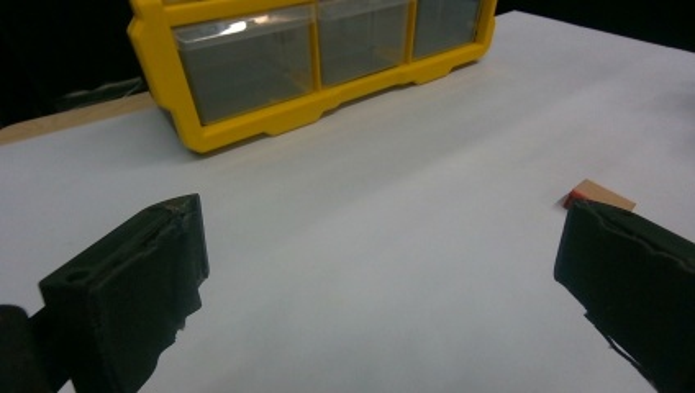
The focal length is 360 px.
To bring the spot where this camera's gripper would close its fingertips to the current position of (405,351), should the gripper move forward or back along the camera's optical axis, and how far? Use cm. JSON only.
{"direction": "forward", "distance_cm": 6.9}

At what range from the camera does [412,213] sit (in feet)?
0.842

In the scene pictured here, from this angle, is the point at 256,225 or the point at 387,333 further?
the point at 256,225

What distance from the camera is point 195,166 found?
30.4 centimetres

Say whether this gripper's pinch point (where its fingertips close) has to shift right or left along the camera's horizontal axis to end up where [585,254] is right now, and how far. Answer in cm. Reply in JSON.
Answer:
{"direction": "right", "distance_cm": 4.3}

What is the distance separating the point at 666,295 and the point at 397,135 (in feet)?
0.934

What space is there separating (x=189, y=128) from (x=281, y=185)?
8.7cm

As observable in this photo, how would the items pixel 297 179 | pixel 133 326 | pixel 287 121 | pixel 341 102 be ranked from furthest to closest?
pixel 341 102 > pixel 287 121 > pixel 297 179 > pixel 133 326

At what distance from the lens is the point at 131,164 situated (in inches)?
12.14

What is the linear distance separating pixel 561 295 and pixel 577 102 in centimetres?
27.0

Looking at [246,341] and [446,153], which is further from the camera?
[446,153]

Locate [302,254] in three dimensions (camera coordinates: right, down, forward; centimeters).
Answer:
(-2.8, 3.8, 23.1)

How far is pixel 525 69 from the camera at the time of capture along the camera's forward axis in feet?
1.475

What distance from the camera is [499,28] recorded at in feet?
1.889

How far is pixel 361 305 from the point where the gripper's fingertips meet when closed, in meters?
0.105

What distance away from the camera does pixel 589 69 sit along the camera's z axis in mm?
449

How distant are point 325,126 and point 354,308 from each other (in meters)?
0.202

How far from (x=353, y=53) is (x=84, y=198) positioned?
26.8 centimetres

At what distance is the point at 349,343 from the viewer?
0.609ft

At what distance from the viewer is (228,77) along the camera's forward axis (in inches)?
11.43

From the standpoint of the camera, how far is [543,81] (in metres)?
0.423

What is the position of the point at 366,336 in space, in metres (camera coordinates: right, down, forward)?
(0.011, 0.075, 0.188)

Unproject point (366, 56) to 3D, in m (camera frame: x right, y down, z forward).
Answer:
(0.021, -0.144, 0.365)

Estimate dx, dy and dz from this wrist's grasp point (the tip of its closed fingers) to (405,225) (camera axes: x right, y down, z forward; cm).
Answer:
(3.1, 1.4, 13.6)

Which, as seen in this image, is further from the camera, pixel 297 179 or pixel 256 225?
pixel 297 179

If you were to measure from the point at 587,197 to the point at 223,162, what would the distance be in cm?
28.3

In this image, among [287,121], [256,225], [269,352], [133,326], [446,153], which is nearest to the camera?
[133,326]
